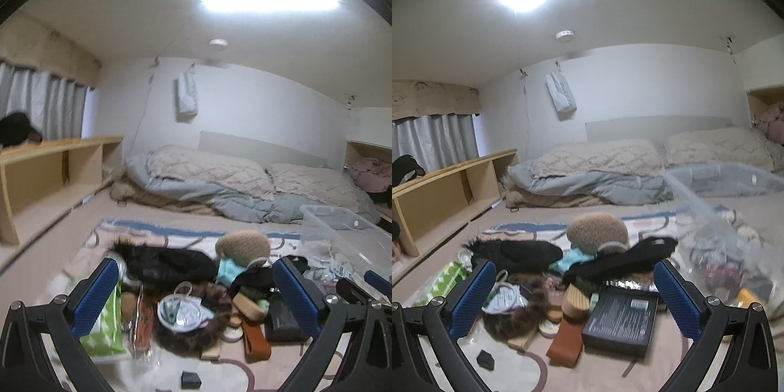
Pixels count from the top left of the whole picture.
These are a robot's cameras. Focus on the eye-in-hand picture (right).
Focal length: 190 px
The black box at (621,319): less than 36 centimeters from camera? Yes
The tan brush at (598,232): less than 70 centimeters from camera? Yes
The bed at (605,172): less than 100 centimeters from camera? Yes
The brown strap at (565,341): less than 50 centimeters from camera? Yes
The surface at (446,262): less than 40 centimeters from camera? No
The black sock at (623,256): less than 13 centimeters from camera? No
